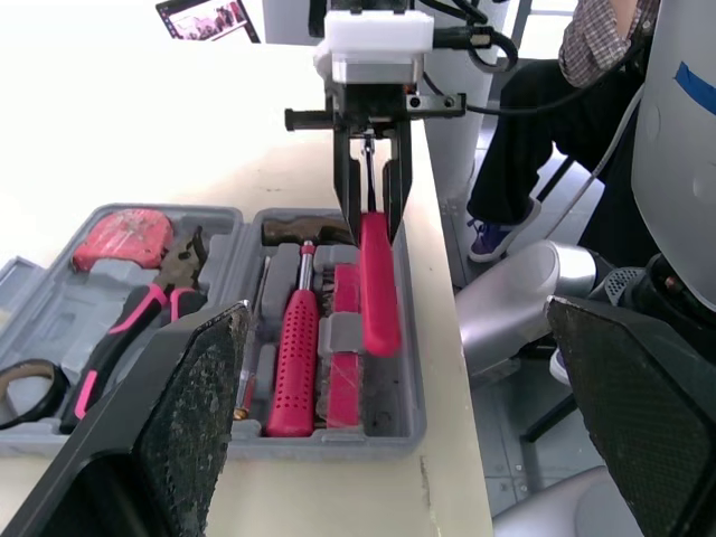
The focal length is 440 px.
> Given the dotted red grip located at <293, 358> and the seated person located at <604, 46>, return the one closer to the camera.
The dotted red grip
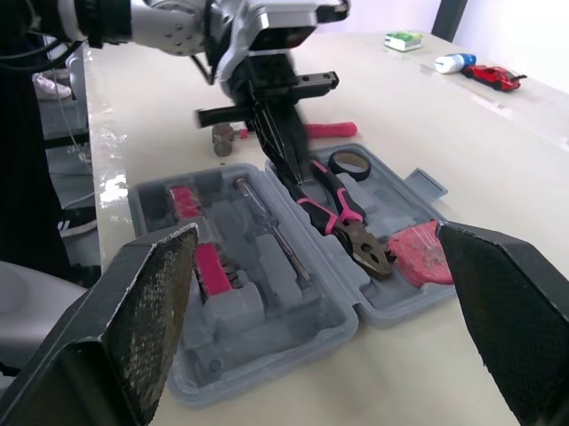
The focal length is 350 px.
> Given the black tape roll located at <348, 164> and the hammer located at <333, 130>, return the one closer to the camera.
The black tape roll
